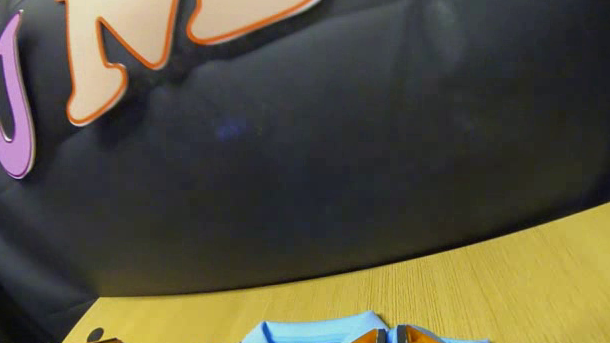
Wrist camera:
(1) How far into the scene is the spot at pixel (603, 15), counting from the camera in inches? Leave out the unit.
Solution: 7.8
(2) how much further is the spot at pixel (374, 293) than the spot at pixel (399, 26) from the cam
In inches, please. Leave out the unit.
Solution: 2.3
(3) What depth would a depth sensor at the camera report for the spot at pixel (484, 334) in inches? Leave out the unit.
Solution: 8.1
(4) The spot at pixel (387, 113) is less than 20 inches from camera, true? Reply YES or NO.
Solution: YES
